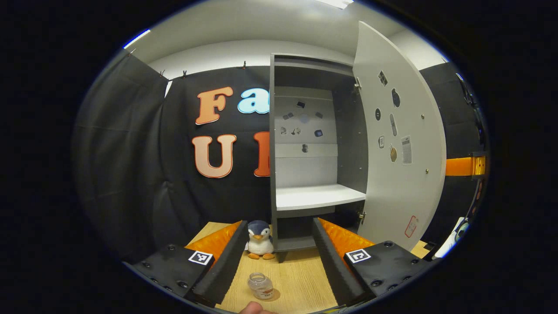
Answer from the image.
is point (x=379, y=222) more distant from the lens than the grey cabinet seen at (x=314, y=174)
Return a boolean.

False

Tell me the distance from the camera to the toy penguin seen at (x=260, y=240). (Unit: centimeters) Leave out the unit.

47.6

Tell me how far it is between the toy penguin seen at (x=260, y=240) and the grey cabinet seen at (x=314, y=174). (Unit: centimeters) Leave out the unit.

43.9

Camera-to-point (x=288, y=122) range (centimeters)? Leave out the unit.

69.4

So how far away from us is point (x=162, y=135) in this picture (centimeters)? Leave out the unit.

72.5

